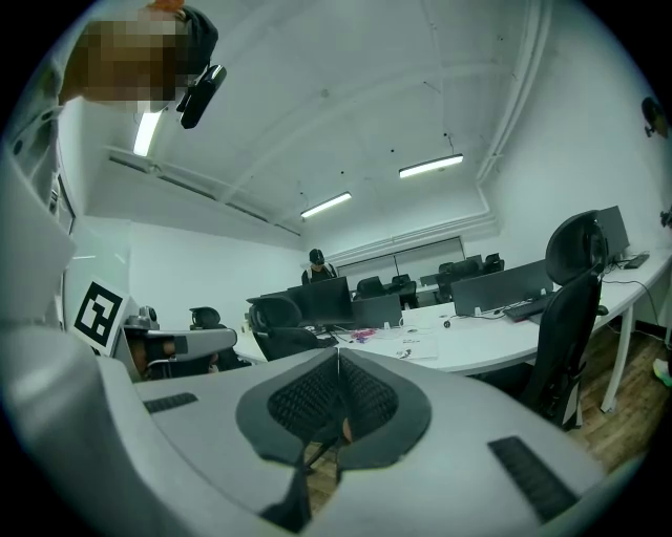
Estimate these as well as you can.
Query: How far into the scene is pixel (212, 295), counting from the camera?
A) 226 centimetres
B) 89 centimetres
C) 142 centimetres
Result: A
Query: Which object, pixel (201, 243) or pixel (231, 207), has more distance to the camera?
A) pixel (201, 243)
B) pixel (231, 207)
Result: B
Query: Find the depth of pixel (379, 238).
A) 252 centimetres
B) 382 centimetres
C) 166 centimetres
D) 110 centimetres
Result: B
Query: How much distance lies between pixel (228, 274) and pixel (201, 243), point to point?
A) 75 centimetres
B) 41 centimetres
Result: A
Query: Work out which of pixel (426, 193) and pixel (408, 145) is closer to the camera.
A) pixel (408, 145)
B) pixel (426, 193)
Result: A
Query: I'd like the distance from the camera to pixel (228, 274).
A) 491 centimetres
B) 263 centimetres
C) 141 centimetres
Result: B
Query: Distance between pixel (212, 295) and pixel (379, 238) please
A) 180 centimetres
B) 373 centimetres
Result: B
